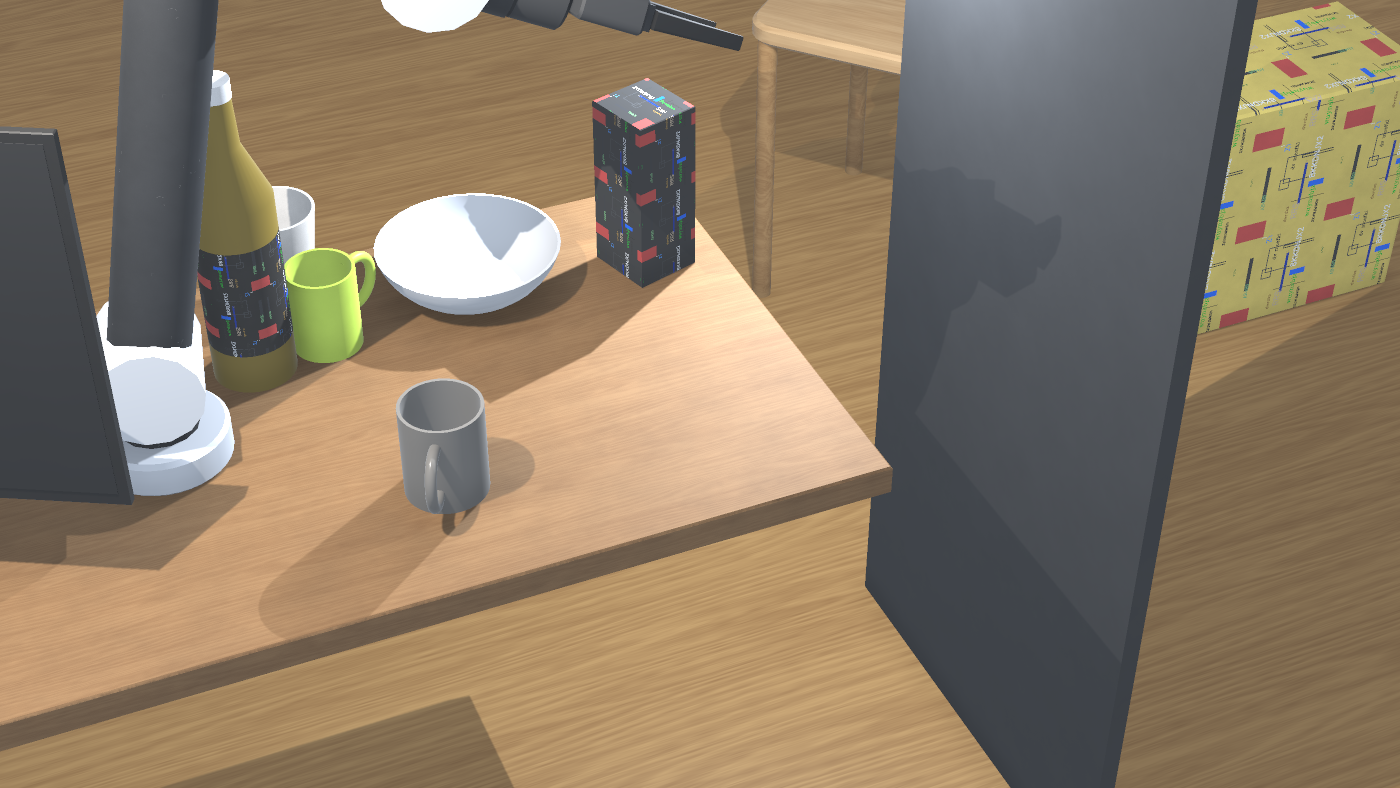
**Question:** Estimate the distance from the camera to the bottle at pixel 242,261. Measure in feet. Reply in plain English.
**Answer:** Estimated at 6.1 ft.

**Question:** Camera-to-mug at pixel 327,302 range, in feet? Reply in plain English.
**Answer:** I'd say 6.3 ft.

**Question:** Would you say the point at 131,356 lies more than 3.9 ft from where the camera is? (yes/no)
**Answer:** yes

